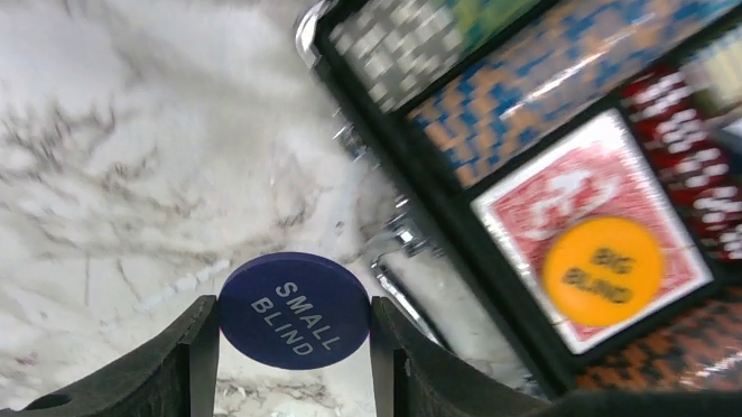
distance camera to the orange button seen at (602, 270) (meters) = 0.202
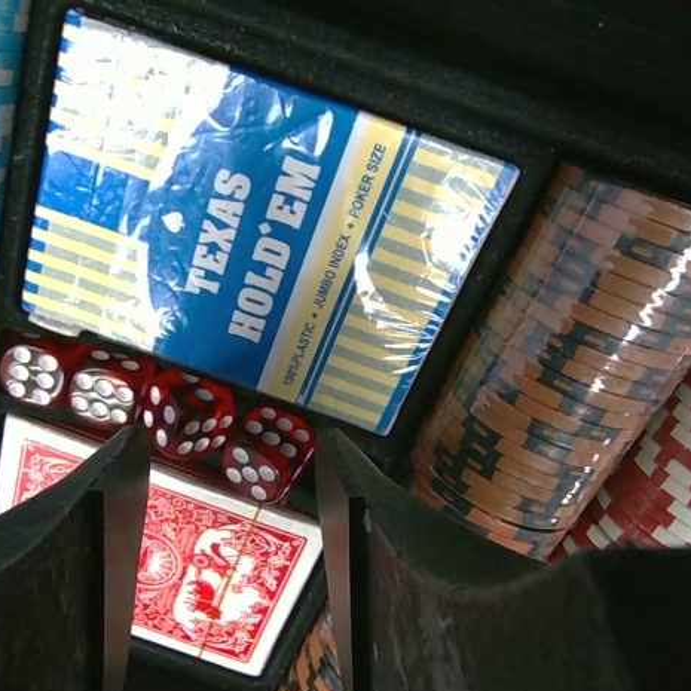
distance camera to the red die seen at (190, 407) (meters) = 0.157
